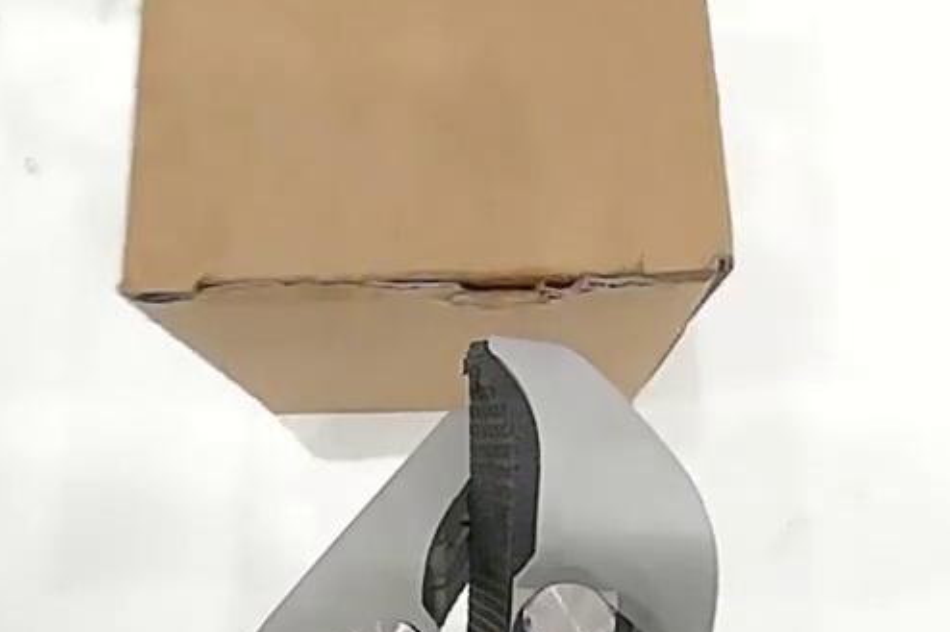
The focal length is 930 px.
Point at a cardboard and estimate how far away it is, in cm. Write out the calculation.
Pixel: (429, 70)
Edge pixels: (136, 119), (714, 83)
Span in the image = sqrt((714 - 136)^2 + (119 - 83)^2) = 579 px
Physical span ≈ 8.1 cm
Distance = focal length * physical span / span in the image = 930 * 8.1 / 579 = 13.0 cm
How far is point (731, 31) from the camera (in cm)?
21.7
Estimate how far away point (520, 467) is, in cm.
9.8
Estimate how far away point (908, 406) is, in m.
0.198
